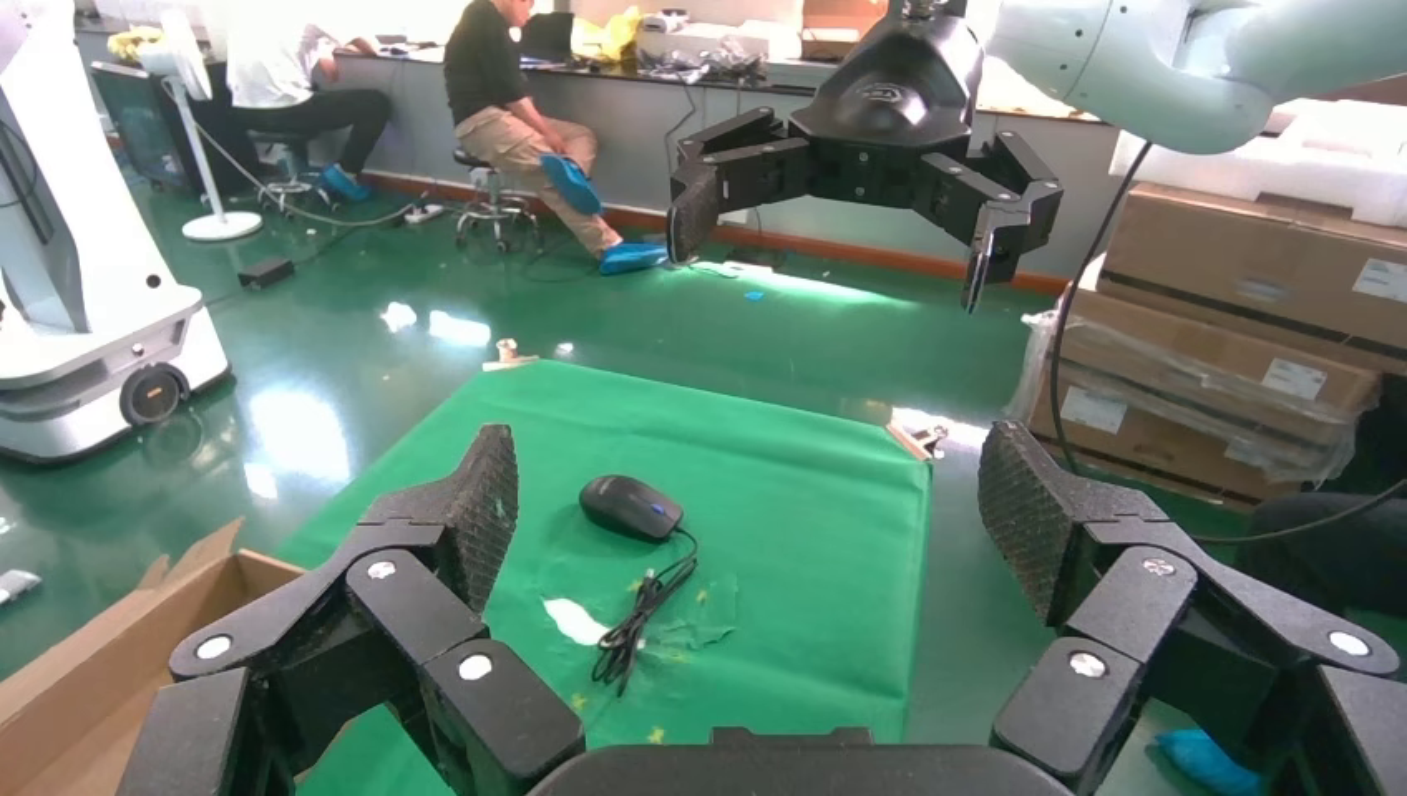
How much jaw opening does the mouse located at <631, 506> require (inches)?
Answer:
~2.2 inches
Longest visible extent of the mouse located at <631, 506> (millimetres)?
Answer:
~104 millimetres
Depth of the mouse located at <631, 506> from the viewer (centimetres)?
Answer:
~71.8 centimetres
